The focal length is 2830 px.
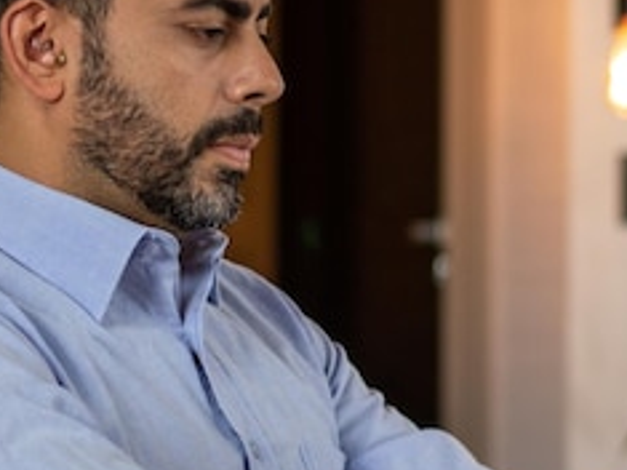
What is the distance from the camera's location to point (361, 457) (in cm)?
221

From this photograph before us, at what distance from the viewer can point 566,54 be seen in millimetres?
5381

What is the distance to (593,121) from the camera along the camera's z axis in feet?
17.9

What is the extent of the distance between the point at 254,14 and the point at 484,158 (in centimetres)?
342

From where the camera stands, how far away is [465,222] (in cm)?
542

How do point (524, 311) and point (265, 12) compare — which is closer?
point (265, 12)

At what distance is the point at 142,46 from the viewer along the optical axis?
1.98 m

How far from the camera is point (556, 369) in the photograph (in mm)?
5393

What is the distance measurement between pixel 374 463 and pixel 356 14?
5.79 metres

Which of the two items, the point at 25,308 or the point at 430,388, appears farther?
the point at 430,388

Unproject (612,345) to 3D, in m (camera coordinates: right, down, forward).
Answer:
(0.59, 0.22, 5.54)

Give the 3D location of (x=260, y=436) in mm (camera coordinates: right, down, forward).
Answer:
(-38, 143, 2023)

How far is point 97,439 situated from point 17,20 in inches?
16.3

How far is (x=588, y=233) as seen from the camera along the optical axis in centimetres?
546

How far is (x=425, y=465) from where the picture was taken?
220cm

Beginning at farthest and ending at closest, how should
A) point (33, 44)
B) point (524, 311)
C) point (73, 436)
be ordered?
point (524, 311) > point (33, 44) > point (73, 436)

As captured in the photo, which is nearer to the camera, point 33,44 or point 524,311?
point 33,44

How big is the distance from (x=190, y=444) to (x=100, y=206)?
18 centimetres

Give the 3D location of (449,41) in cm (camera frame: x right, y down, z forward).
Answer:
(26, -37, 545)

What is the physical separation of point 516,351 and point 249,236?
8.89 ft

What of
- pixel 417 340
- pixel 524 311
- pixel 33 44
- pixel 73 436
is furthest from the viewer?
pixel 417 340

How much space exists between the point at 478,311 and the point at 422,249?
96.2 inches

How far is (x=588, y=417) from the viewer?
215 inches
